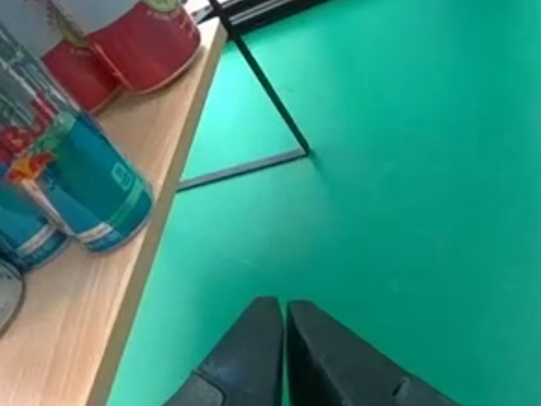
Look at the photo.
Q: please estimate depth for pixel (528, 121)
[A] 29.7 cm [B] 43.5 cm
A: [B] 43.5 cm
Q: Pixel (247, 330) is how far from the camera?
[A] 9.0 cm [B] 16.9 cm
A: [A] 9.0 cm
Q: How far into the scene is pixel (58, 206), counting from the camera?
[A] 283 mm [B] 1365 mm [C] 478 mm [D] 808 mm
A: [A] 283 mm
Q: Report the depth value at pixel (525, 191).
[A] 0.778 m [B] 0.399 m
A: [B] 0.399 m
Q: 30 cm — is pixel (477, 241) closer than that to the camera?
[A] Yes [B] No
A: [B] No
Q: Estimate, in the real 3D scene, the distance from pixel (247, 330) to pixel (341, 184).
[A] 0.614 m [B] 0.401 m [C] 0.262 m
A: [B] 0.401 m
